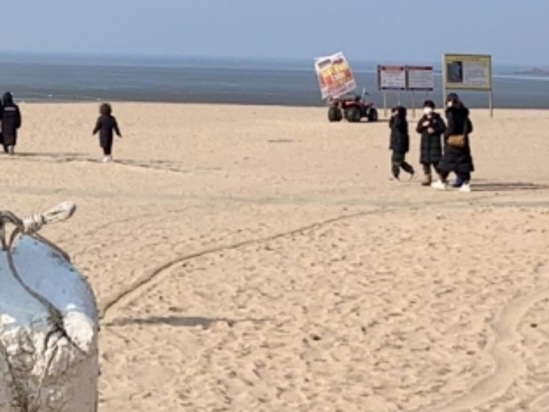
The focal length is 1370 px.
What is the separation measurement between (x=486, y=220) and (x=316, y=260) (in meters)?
3.51

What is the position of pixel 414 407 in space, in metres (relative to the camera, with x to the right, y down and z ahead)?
(0.81, 1.16, 7.95)

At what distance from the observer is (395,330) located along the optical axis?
1003 centimetres

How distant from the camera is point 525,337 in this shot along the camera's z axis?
9962mm

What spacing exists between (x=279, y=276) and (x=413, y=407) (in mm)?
4317

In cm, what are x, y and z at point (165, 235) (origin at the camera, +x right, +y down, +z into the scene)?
(-116, 32, 1466)

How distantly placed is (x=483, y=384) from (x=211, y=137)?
84.8 feet

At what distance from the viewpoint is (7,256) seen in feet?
16.2

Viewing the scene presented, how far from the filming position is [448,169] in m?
21.5

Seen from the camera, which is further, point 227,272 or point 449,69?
point 449,69

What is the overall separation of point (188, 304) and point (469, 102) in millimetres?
64363

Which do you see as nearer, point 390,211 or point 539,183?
point 390,211

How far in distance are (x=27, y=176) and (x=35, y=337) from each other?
17.9m

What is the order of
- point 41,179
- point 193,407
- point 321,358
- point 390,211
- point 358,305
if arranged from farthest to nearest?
point 41,179 → point 390,211 → point 358,305 → point 321,358 → point 193,407

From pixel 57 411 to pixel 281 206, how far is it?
13.7m

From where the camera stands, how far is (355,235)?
1469 centimetres

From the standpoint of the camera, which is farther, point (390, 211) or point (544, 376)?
point (390, 211)

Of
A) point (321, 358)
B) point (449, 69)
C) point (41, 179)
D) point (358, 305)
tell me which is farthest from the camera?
point (449, 69)

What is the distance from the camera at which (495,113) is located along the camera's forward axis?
51675 millimetres

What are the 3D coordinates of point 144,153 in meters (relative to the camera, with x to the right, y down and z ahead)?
(-2.74, -1.11, 28.98)

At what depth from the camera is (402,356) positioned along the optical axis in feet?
30.4

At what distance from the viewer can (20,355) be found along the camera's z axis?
471 centimetres

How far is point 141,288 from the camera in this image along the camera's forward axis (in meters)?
11.4
